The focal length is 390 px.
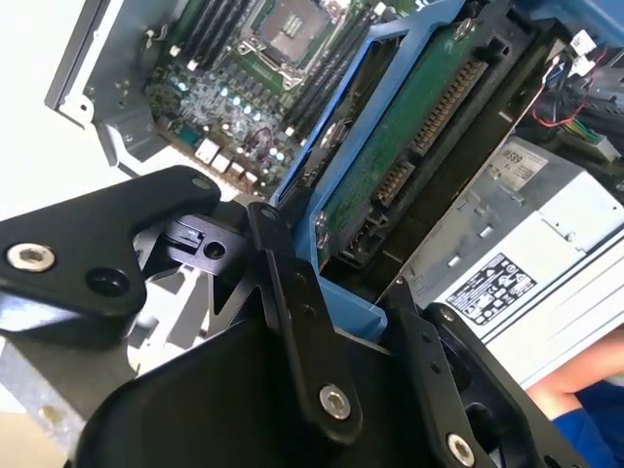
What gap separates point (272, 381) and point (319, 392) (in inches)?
0.43

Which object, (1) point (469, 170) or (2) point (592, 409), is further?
(2) point (592, 409)

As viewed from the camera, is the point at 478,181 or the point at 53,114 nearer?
the point at 53,114

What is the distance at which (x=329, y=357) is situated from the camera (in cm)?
7.1

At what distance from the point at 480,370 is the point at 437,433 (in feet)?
0.131

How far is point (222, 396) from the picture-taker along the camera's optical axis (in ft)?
0.206

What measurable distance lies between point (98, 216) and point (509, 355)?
25.61 inches

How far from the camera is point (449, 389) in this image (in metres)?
0.081

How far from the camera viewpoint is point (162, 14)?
1.141 feet

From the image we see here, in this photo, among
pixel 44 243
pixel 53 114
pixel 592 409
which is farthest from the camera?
pixel 592 409

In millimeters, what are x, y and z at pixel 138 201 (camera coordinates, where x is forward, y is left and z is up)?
(86, 39, 8)

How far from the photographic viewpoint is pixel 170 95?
1.334 feet

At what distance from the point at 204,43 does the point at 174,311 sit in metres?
0.362

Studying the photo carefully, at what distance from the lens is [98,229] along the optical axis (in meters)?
0.073

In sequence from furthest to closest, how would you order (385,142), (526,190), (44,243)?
(526,190) > (385,142) > (44,243)

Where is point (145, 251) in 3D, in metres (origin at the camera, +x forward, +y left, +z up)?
(0.091, 0.040, -0.003)

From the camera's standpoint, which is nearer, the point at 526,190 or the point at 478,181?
the point at 526,190

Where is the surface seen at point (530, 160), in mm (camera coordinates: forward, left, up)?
(346, -198, 70)

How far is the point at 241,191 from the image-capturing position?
41.7 cm

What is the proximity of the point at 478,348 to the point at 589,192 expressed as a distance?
0.259 m

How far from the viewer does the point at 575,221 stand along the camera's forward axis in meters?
0.306

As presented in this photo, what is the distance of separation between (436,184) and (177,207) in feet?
0.235

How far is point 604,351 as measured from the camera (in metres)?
0.732
